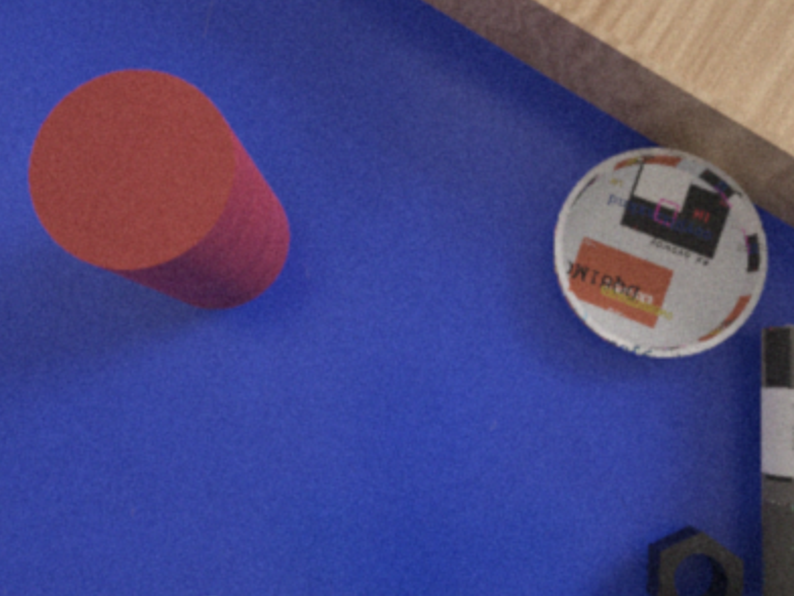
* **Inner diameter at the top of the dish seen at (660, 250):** 4.9 cm
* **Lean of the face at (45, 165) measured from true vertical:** 90°
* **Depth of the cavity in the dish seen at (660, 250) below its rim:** 0.6 cm
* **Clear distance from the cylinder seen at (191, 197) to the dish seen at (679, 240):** 6.8 cm
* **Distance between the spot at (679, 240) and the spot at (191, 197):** 12.9 cm
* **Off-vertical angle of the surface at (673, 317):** 90°
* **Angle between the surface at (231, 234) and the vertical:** 0°
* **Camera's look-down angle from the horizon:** 84°
